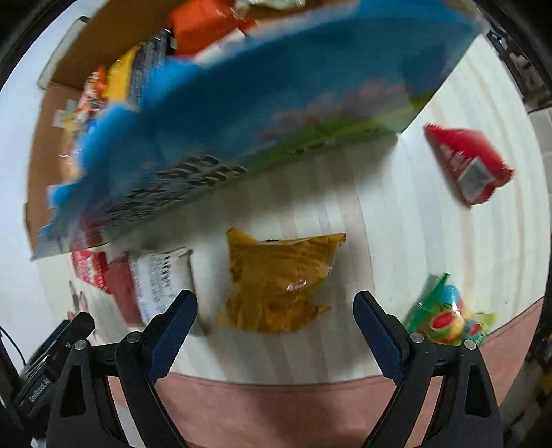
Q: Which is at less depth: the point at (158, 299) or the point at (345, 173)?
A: The point at (345, 173).
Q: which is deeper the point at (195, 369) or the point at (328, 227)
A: The point at (195, 369).
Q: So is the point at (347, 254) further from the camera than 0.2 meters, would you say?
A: No.
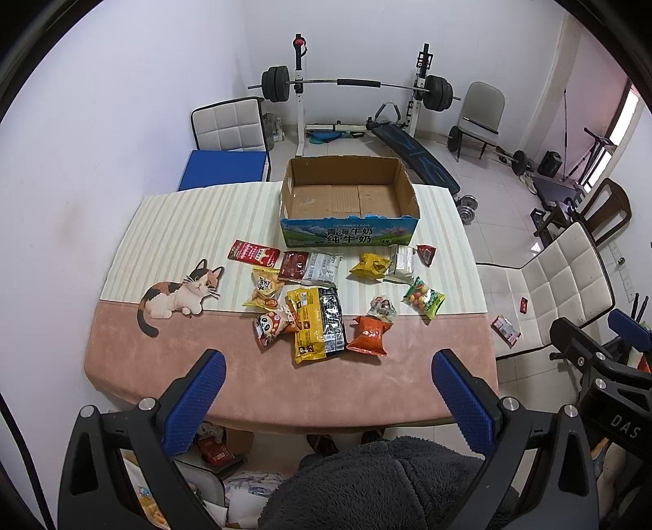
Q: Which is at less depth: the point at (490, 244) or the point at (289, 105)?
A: The point at (490, 244).
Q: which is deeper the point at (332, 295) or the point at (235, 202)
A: The point at (235, 202).
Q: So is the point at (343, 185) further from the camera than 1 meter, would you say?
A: No.
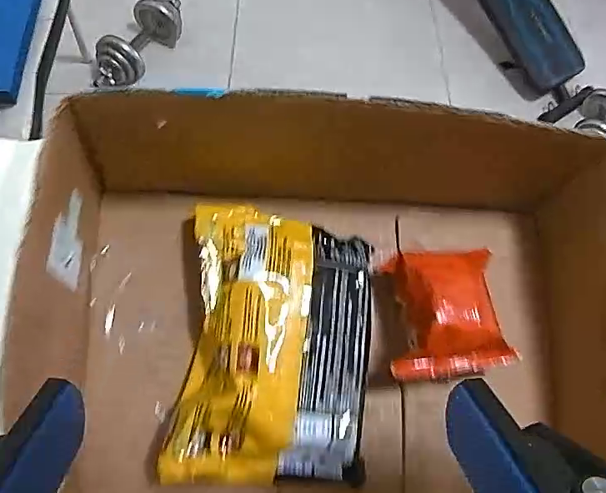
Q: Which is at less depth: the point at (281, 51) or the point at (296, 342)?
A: The point at (296, 342).
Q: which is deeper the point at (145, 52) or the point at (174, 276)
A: The point at (145, 52).
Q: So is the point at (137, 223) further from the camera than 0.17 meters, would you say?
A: Yes.
